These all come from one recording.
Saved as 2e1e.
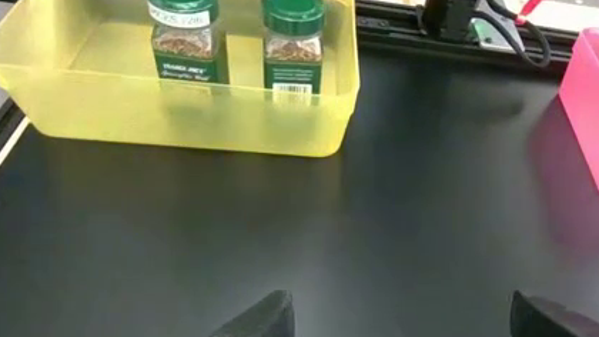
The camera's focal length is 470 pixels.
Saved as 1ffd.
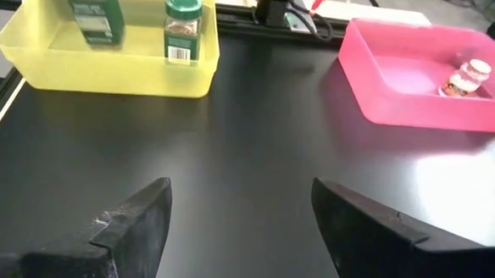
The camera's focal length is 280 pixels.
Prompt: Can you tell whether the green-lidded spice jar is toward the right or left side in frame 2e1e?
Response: Left

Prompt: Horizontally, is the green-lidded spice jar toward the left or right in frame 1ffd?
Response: Left

